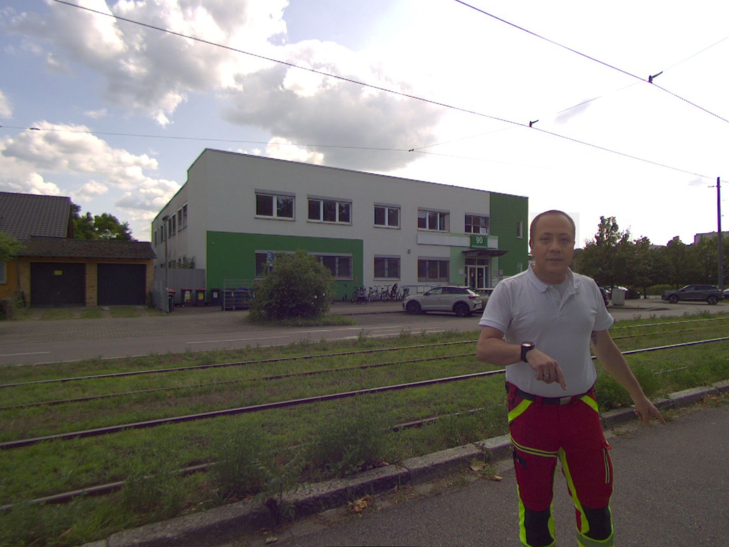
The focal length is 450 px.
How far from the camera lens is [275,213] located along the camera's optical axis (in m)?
35.1

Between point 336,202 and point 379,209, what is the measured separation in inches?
170

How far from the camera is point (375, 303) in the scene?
26.7m

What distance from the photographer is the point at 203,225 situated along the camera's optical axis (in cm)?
2749

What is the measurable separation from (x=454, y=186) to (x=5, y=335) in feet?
104

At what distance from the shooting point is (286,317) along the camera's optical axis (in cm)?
1772

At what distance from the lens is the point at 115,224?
141 ft

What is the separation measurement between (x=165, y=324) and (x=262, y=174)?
49.2 ft

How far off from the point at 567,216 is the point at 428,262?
1375 inches

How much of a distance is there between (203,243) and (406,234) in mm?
15185

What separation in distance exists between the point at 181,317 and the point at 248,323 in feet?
14.1

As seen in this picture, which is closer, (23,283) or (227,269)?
(23,283)

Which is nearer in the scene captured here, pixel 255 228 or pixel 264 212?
pixel 255 228

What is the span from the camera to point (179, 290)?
88.8ft

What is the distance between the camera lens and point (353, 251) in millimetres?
32807

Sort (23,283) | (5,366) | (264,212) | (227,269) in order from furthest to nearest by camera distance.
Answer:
(264,212) → (227,269) → (23,283) → (5,366)

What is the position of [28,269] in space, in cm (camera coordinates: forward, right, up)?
(2337, -1713, 21)

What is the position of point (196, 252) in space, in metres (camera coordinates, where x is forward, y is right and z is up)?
(29.52, -10.90, 1.28)

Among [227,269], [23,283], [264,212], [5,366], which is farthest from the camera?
[264,212]

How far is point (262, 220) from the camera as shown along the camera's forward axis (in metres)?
29.3

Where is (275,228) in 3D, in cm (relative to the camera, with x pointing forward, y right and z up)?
(2980, -582, 285)

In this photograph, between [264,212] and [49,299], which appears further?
[264,212]

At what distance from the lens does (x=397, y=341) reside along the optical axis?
10.5 m
